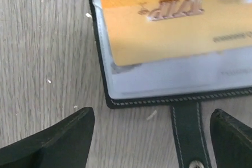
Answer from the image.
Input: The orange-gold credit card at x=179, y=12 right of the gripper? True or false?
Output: True
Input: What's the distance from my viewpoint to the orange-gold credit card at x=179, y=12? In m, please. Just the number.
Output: 0.127
